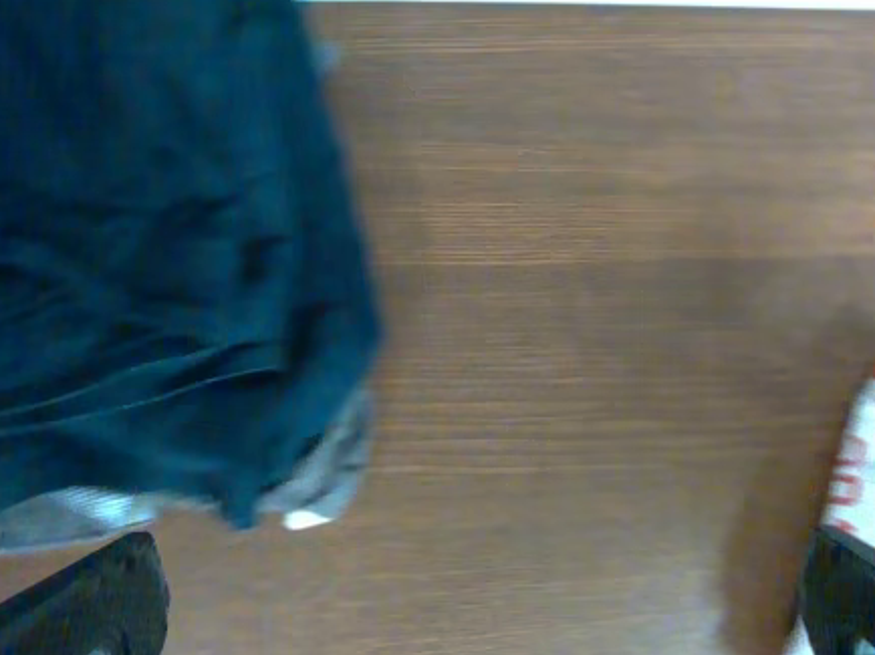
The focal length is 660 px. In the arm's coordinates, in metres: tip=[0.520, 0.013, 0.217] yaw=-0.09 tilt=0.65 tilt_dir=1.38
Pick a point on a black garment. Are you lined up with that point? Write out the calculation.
Black garment: at (111, 321)
Where the gripper would land, going straight down: (446, 492)
Offset right in the image ≈ -0.127 m
Offset up in the image ≈ 0.063 m
Image right, in the arm's axes = (cos(yaw), sin(yaw)) = (cos(-0.09), sin(-0.09)) = (0.996, -0.090)
Image up, in the arm's axes = (-sin(yaw), cos(yaw)) = (0.090, 0.996)
Move = offset right × image right + offset up × image up = -0.127 × (0.996, -0.090) + 0.063 × (0.090, 0.996) = (-0.121, 0.074) m
New position = tip + move = (0.520, 0.013) + (-0.121, 0.074) = (0.399, 0.087) m
Length of the move = √((-0.121)² + 0.074²) = 0.142 m
Lined up (within 0.02 m)? 0.142 ≥ 0.02, so no
